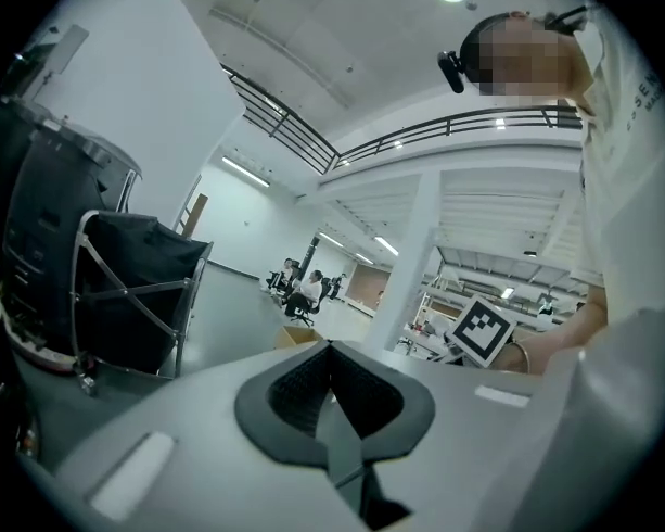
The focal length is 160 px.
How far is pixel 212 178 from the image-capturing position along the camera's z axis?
2.934 metres

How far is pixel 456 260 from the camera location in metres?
1.504

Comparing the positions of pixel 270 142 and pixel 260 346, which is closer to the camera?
pixel 260 346

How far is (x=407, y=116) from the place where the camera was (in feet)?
8.851

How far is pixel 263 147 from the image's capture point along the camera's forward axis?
2451mm

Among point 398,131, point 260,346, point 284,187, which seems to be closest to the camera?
point 260,346

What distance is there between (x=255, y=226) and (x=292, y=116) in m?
2.649

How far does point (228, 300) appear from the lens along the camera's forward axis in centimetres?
212.5

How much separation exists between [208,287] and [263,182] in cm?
244.2

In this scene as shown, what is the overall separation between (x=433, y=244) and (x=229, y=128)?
2.129 m

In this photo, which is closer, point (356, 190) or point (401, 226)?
point (356, 190)

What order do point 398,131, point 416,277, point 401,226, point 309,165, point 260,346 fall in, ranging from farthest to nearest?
point 401,226 > point 309,165 > point 398,131 > point 260,346 > point 416,277

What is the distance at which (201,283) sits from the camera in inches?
82.11

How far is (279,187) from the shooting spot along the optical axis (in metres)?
3.943

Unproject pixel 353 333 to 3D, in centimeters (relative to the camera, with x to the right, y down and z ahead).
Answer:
(48.2, 159.3, 367.5)

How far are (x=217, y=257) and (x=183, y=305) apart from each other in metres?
3.619

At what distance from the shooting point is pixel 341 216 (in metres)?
4.049

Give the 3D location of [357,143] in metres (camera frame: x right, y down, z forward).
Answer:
(0.675, -3.280, 3.758)

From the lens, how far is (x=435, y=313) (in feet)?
4.632

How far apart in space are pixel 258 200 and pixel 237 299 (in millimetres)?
2582

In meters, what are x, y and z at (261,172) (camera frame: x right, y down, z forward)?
(-1.672, -2.222, 3.381)

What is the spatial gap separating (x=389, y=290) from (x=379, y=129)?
4.187 meters

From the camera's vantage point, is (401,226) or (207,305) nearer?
(207,305)
